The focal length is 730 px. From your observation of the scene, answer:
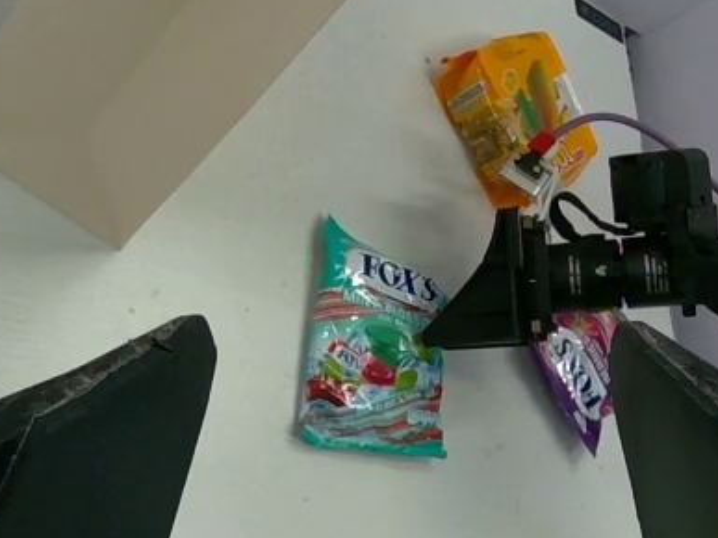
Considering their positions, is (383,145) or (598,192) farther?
(598,192)

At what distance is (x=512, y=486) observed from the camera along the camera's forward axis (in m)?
0.640

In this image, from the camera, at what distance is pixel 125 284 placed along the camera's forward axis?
483mm

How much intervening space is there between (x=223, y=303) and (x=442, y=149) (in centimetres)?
28.6

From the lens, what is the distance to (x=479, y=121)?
2.276 ft

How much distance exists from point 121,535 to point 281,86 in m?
0.521

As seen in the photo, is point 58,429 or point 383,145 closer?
point 58,429

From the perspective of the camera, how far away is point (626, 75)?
967mm

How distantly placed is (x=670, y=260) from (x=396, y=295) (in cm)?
21.0

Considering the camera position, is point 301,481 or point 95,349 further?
point 301,481

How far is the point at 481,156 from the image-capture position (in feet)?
2.326

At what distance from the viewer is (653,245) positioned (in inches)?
20.44

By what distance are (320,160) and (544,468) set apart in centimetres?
35.0

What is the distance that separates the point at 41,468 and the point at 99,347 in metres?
0.390

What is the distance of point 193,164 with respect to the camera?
38.6 centimetres

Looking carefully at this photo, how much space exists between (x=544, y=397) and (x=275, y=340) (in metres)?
0.296

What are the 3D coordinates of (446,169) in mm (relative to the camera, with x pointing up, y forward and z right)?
(96, 695, 85)

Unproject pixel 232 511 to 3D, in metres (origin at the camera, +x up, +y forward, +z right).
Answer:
(-0.157, 0.486, -0.081)

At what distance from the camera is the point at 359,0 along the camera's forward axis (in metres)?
0.681

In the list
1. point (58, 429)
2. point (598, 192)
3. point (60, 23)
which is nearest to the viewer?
point (58, 429)

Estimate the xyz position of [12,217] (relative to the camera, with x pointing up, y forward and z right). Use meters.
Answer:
(0.031, 0.452, -0.205)

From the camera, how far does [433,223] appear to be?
665 mm

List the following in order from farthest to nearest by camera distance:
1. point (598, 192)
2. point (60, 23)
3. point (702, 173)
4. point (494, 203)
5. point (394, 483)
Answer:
point (598, 192) > point (494, 203) > point (394, 483) > point (702, 173) > point (60, 23)
